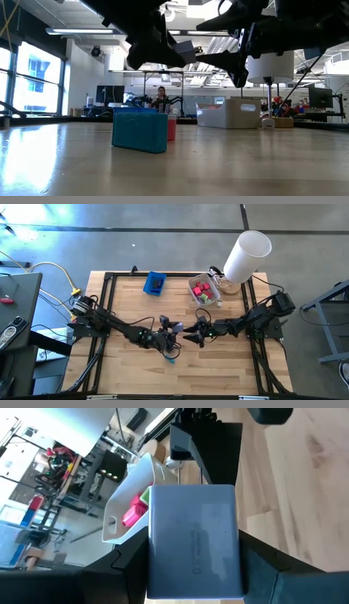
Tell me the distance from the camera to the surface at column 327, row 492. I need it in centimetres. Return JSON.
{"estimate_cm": 19}

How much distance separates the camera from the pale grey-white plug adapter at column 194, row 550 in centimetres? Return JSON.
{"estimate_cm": 8}

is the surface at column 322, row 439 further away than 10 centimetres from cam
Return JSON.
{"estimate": true}

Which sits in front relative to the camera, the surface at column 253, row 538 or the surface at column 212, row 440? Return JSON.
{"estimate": "surface at column 253, row 538"}

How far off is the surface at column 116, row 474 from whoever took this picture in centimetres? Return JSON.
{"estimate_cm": 343}

